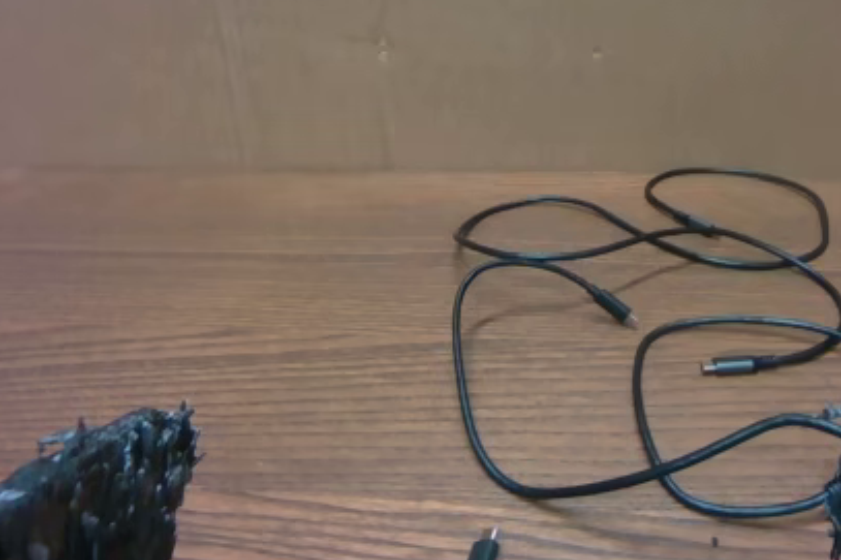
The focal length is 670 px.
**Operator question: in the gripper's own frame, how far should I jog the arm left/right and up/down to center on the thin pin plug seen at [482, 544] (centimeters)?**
left 1.7, down 17.4

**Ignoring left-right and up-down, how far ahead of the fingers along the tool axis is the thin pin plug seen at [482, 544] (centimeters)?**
12.1

